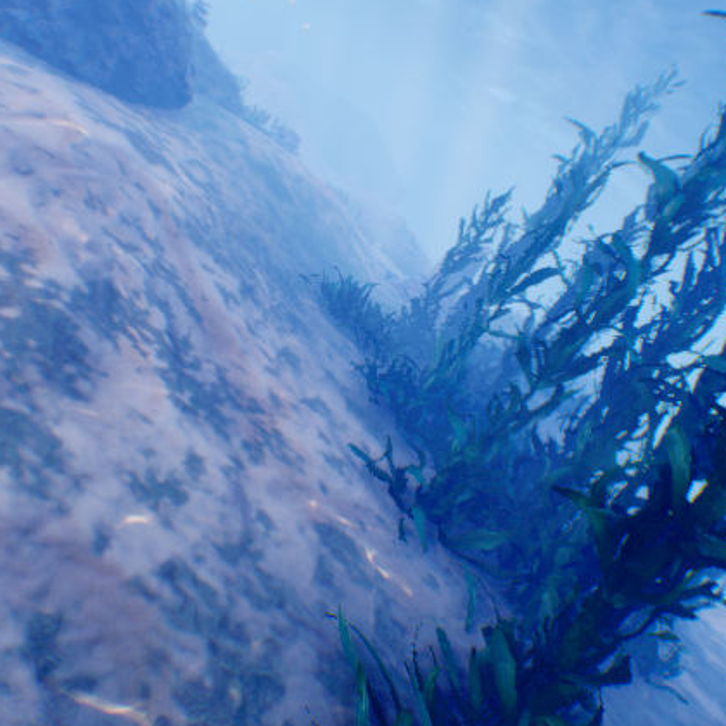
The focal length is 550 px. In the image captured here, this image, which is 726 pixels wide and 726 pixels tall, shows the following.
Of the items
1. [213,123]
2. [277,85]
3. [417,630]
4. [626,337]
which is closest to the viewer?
[417,630]

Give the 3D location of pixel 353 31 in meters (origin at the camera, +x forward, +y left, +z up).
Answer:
(49.93, 0.93, 32.01)

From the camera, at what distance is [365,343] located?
1008 centimetres

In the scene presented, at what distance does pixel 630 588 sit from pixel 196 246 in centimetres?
584

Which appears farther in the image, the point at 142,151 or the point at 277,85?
the point at 277,85

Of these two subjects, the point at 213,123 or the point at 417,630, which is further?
the point at 213,123

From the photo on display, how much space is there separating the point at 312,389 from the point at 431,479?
1831 mm

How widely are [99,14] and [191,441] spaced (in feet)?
29.2

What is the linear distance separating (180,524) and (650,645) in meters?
5.26

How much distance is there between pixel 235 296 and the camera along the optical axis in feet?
23.3

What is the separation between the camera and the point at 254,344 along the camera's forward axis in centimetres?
669

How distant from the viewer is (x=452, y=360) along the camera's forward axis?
7947mm

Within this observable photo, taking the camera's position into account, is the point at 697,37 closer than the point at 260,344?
No

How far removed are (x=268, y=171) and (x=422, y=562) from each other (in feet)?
33.6

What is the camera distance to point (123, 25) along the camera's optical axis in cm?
944

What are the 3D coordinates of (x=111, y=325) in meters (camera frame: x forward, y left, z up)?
(4.67, 2.12, 0.34)

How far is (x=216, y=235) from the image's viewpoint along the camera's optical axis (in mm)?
7782

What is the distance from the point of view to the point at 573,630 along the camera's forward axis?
11.8 ft

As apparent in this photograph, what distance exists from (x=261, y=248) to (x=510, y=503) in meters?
5.77

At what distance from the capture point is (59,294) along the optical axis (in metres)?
4.39

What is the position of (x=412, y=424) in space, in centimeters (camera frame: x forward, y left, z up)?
(774, -68, -80)

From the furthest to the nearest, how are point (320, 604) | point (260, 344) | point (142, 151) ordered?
point (142, 151)
point (260, 344)
point (320, 604)

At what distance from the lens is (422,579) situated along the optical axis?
5127 millimetres
